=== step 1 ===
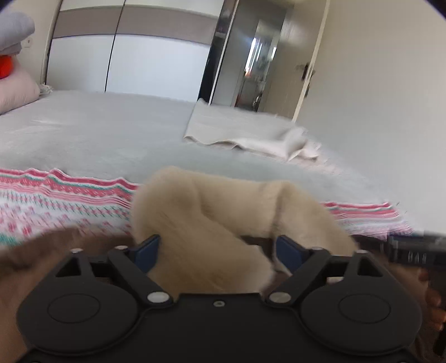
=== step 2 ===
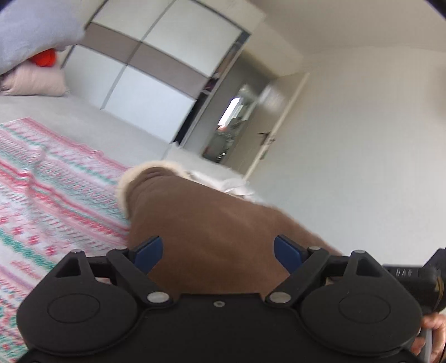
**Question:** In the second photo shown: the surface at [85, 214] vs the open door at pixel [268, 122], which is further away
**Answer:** the open door at pixel [268, 122]

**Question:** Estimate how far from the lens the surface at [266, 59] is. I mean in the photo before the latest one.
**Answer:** approximately 3.419 m

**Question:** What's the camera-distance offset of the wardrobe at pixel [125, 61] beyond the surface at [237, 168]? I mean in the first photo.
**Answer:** approximately 0.967 m

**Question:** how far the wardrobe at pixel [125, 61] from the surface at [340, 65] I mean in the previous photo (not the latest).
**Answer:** approximately 1.840 m

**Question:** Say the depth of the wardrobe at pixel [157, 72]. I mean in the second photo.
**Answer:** approximately 1.779 m

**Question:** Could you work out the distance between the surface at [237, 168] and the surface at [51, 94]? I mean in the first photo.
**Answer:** approximately 1.088 m

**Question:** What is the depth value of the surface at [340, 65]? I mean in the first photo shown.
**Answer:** approximately 1.314 m

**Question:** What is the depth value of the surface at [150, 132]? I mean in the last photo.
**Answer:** approximately 2.004 m

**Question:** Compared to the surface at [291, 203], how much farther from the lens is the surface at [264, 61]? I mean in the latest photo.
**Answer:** approximately 0.638 m

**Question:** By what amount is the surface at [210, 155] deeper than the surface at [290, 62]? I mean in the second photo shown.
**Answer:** approximately 1.966 m

